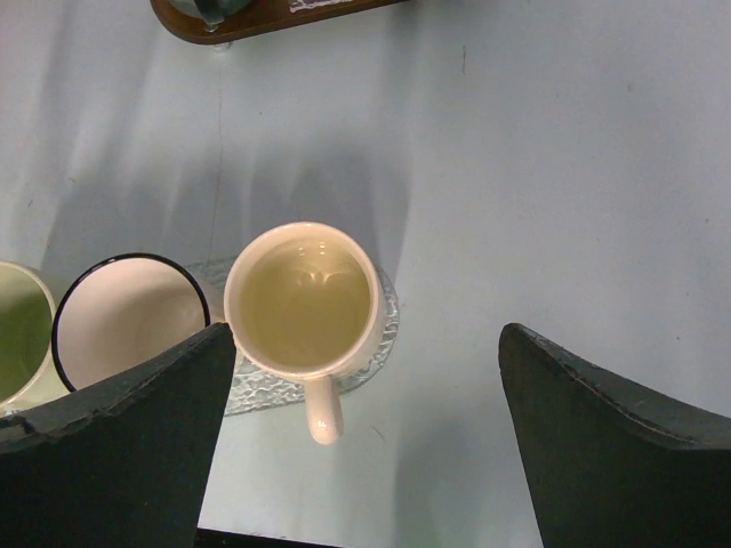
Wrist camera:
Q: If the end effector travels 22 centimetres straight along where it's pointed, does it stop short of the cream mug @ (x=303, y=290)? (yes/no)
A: No
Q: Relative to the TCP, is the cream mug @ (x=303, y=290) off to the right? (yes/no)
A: No
